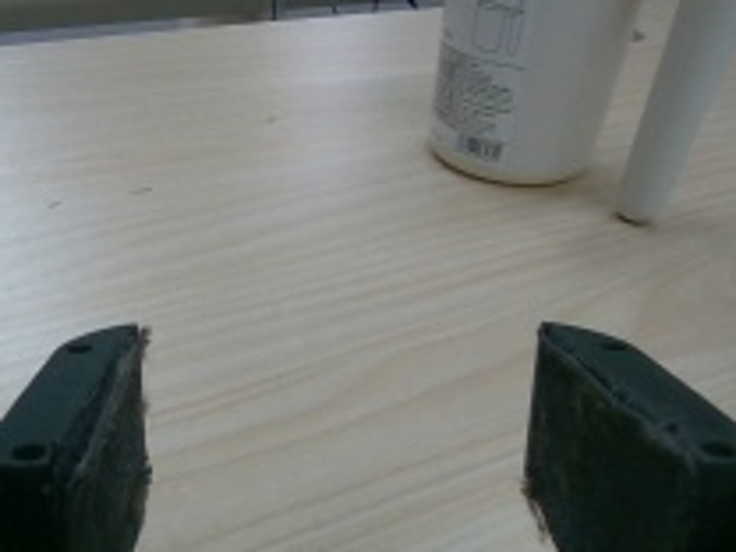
Query: Can you tell how far the spot at (125,214) is from the camera?
Result: Approximately 26.2 centimetres
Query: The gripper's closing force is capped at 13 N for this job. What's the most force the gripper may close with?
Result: 13 N
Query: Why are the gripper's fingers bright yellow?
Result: They aren't; they're dark, nearly black.
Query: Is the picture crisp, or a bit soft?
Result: A bit soft and blurry
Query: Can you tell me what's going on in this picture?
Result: Two dark gripper fingers reach over a pale wood-grain surface, with a white labelled container and a slim white object standing near the back right.
